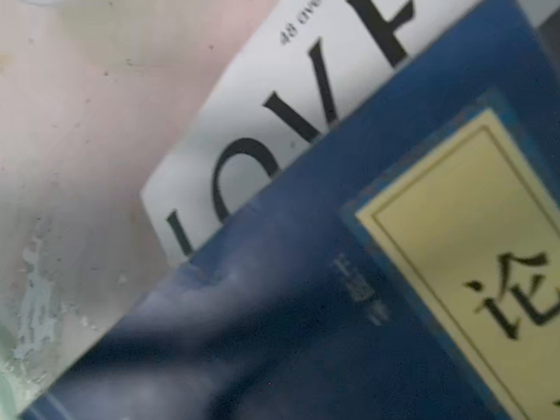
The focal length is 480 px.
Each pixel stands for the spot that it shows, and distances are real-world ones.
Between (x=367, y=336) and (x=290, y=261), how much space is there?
0.078ft

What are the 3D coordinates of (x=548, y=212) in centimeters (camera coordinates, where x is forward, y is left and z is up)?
(8.9, -5.4, -0.1)

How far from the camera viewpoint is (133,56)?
274 millimetres

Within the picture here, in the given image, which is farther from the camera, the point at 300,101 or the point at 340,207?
the point at 300,101

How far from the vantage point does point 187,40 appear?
24.7 centimetres

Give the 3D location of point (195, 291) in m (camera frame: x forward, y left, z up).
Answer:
(0.121, 0.020, -0.019)

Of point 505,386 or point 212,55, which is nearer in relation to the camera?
point 505,386

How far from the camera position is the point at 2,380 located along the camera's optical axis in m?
0.391

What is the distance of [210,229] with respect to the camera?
0.583 ft

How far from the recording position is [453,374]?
0.320 feet

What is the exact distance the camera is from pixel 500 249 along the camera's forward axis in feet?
0.304

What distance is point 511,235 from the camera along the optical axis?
0.301ft

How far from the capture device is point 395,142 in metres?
0.100

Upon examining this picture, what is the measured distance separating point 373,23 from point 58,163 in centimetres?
25.3

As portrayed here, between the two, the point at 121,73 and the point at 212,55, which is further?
the point at 121,73

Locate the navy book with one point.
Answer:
[280, 382]

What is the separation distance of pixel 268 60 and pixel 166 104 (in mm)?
113

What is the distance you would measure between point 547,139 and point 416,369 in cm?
5.2
